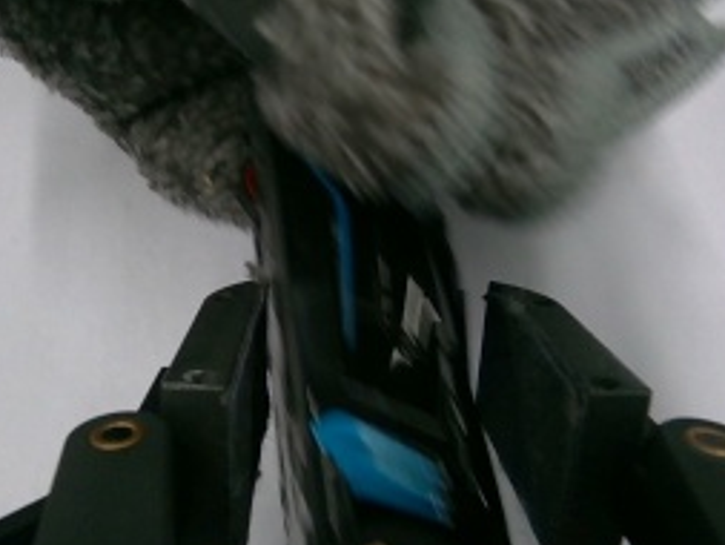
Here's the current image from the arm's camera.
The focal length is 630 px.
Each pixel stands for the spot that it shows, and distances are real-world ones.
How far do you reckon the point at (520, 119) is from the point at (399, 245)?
1.0 in
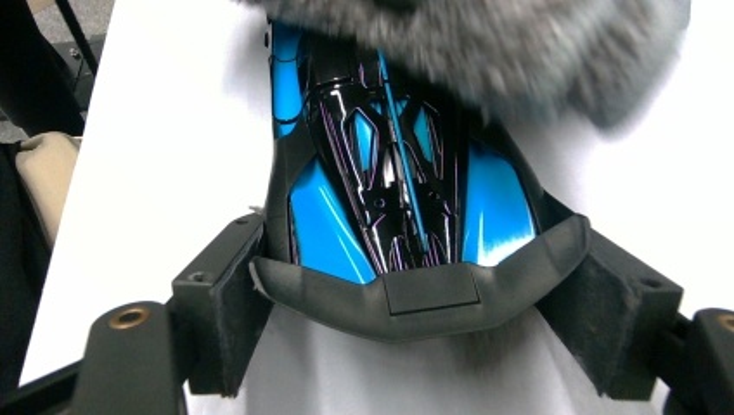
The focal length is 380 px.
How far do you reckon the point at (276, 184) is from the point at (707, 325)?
3.1 in
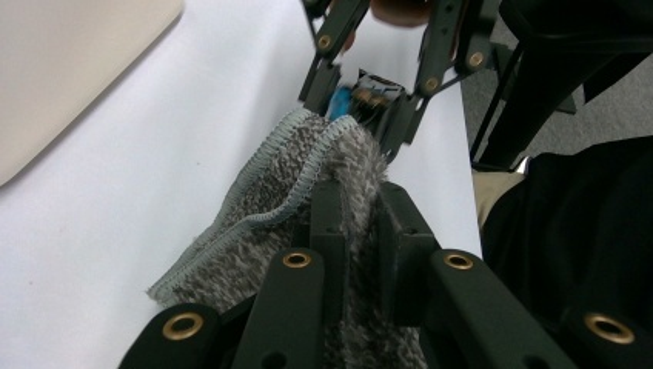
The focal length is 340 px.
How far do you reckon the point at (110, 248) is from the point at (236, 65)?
6.9 in
